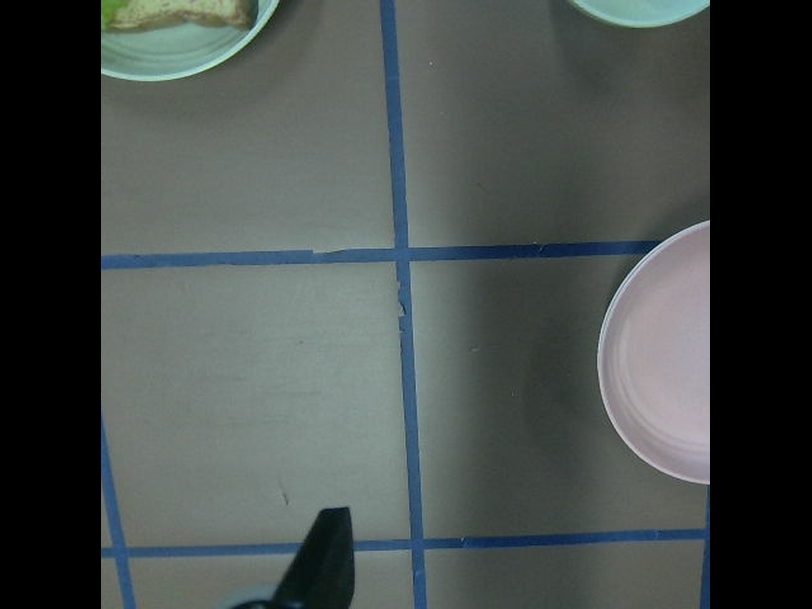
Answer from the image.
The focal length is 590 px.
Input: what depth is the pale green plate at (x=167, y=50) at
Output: Estimated at 388 millimetres.
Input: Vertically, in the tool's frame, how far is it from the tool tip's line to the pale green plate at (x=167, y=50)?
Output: Just 200 millimetres up.
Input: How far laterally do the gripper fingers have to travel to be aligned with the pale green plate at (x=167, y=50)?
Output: Approximately 223 millimetres to the left.
